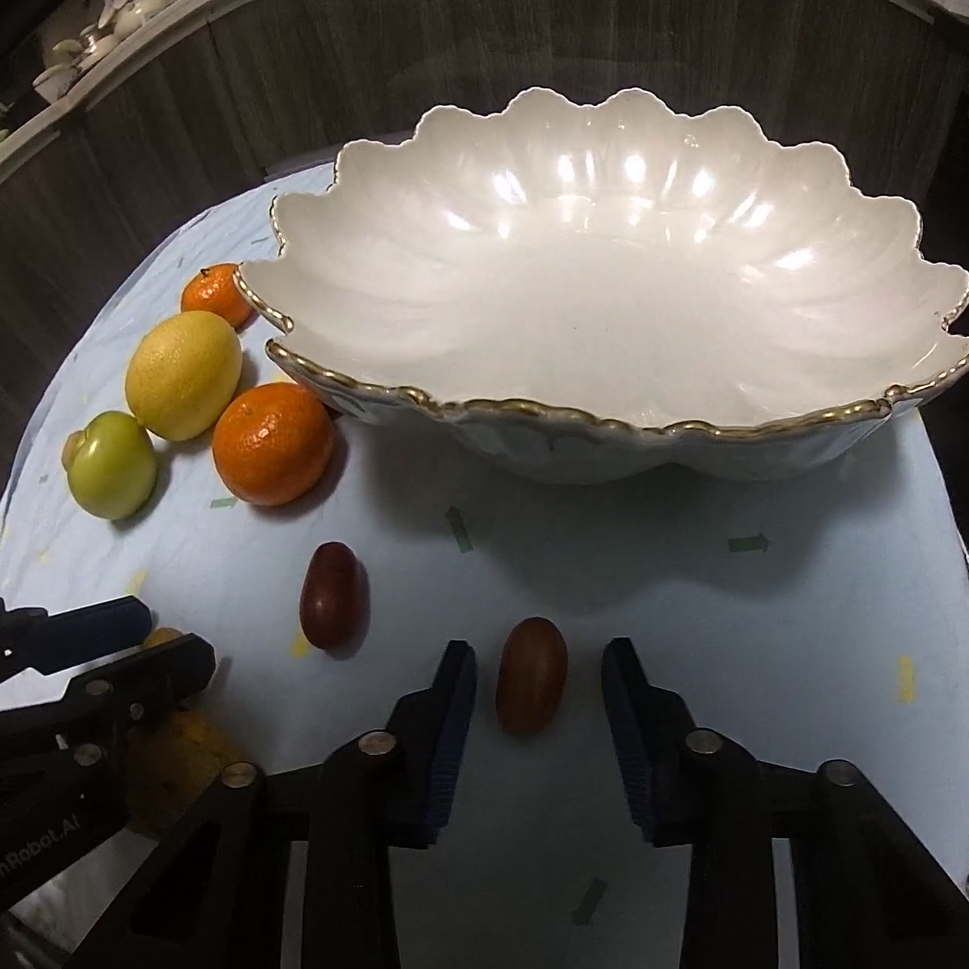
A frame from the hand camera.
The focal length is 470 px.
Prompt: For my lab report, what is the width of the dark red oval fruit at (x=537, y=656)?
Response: About 1.7 centimetres.

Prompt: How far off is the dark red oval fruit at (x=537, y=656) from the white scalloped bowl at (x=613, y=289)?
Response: About 16.0 centimetres.

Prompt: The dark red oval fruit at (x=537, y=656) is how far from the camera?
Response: About 11.6 centimetres.

